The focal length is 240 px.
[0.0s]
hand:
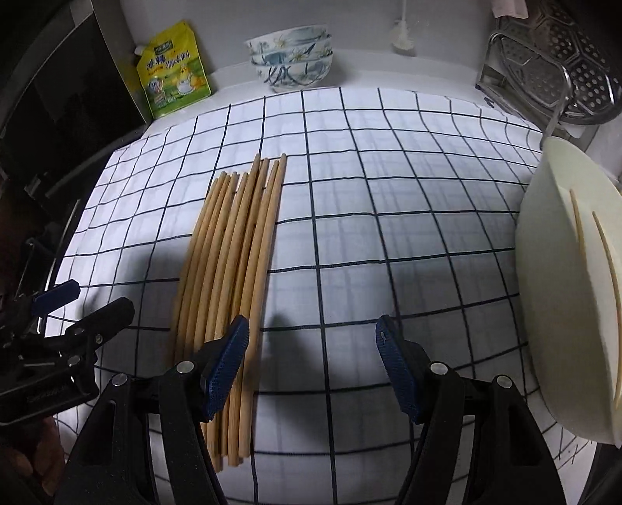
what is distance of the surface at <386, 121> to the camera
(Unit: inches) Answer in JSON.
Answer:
{"value_in": 8.9}
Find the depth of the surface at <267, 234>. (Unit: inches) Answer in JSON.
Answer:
{"value_in": 6.6}
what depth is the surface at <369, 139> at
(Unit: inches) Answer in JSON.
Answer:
{"value_in": 8.4}
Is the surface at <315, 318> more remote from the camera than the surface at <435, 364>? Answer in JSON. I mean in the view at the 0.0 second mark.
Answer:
{"value": true}
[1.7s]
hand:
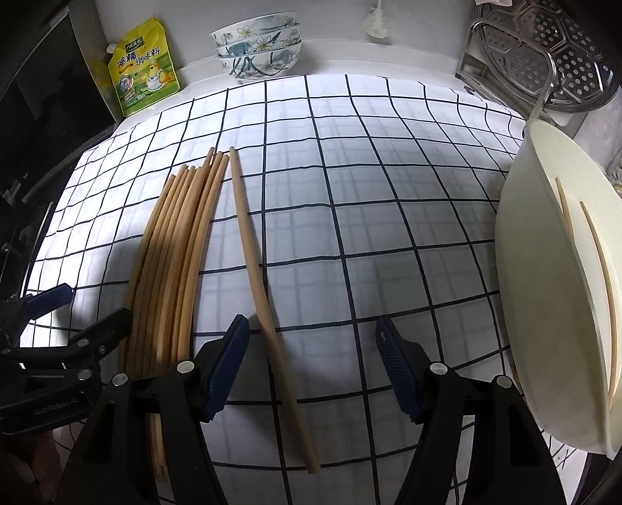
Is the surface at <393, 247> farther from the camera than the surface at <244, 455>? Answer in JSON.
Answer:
{"value": true}
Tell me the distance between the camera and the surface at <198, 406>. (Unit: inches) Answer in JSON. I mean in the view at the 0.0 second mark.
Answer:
{"value_in": 2.4}
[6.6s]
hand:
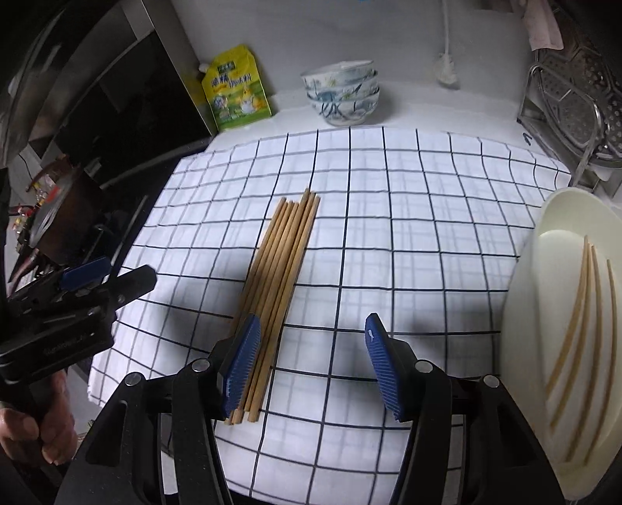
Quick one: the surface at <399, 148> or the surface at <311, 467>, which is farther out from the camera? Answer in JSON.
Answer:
{"value": "surface at <399, 148>"}
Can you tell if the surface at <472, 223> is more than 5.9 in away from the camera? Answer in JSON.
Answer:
{"value": true}
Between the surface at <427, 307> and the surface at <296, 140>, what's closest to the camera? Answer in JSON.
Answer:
{"value": "surface at <427, 307>"}
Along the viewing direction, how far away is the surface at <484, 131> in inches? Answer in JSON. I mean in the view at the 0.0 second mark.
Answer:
{"value_in": 8.6}
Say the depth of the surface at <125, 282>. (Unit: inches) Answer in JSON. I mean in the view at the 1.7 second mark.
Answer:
{"value_in": 5.4}
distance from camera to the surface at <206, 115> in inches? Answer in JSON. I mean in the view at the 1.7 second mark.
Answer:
{"value_in": 8.4}
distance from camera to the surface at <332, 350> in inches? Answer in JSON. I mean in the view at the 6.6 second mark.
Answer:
{"value_in": 7.3}
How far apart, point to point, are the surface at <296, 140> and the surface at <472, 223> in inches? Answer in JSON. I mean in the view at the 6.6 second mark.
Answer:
{"value_in": 10.3}
